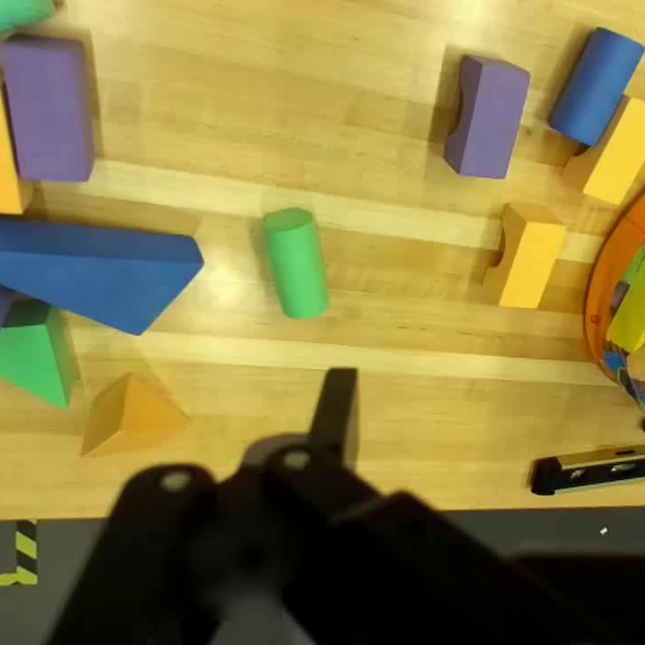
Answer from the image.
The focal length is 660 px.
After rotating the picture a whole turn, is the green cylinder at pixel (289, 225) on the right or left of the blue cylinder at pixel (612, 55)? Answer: left
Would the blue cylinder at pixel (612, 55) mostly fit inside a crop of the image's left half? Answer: no
